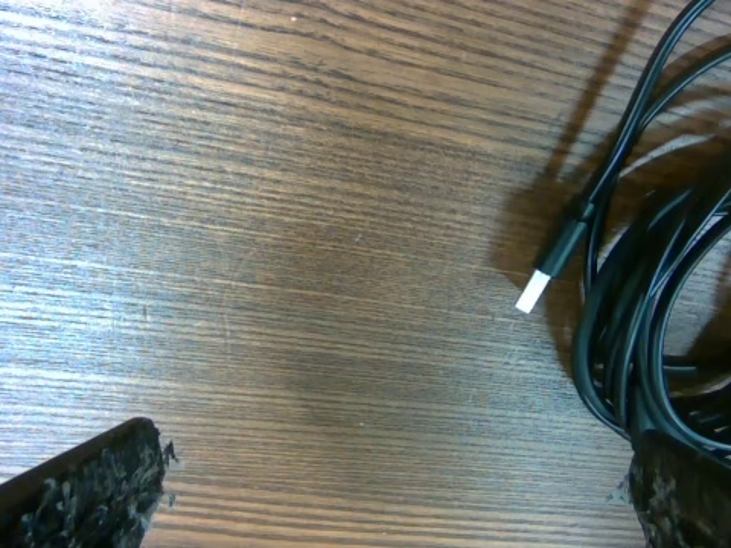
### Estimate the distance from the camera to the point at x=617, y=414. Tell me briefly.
Roughly 13.8 cm from the viewpoint.

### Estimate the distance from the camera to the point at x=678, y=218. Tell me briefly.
Roughly 11.5 cm from the viewpoint.

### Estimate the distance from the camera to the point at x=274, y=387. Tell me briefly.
Roughly 14.8 cm from the viewpoint.

